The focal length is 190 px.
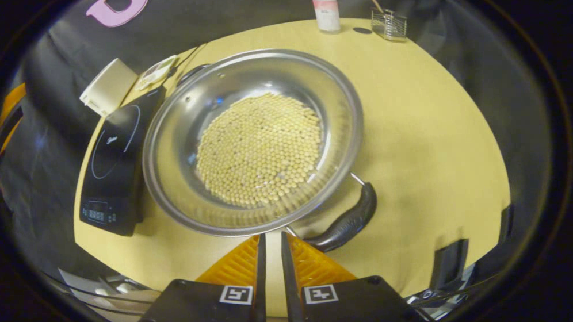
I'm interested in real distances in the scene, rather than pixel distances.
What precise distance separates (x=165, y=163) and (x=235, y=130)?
120 mm

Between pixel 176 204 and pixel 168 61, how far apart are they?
59.2cm

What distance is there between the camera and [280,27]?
1.414 feet

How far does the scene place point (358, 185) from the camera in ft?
0.696

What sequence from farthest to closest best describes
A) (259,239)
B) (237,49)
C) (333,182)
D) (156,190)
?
1. (237,49)
2. (156,190)
3. (333,182)
4. (259,239)

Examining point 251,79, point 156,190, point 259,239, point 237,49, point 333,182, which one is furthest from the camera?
point 237,49

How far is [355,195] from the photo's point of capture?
0.683ft

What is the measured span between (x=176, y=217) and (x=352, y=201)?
7.78 inches

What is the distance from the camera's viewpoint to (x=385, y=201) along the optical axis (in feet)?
0.648

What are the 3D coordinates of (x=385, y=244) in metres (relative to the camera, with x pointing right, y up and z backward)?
(0.121, -0.112, -0.176)

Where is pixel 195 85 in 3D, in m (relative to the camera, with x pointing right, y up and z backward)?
(-0.146, 0.142, -0.252)

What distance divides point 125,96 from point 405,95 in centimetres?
86.2

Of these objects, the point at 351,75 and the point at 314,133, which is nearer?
the point at 314,133

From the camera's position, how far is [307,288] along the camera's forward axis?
0.065 meters

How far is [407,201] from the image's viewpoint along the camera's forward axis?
0.191 metres

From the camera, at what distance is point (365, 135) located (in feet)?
0.778

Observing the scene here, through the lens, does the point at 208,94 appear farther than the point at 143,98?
No

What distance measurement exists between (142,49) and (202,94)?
540mm

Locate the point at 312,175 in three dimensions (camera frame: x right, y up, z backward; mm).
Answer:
(32, -20, -224)

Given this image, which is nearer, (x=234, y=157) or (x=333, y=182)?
(x=333, y=182)

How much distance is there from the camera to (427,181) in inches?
7.60

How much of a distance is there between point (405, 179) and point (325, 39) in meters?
0.405

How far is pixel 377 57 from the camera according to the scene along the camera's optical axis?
303mm
